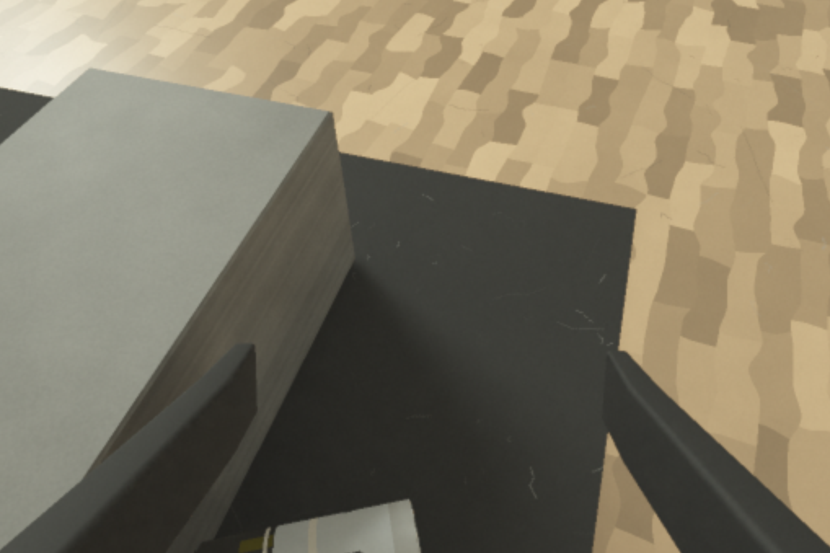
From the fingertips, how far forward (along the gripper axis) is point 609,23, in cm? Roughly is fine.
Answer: 23
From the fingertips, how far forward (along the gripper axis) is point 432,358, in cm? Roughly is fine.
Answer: 7
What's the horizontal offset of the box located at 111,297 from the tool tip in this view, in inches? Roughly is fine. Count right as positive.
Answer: -3
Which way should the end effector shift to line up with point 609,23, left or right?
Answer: right
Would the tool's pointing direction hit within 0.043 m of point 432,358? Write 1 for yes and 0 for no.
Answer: 1
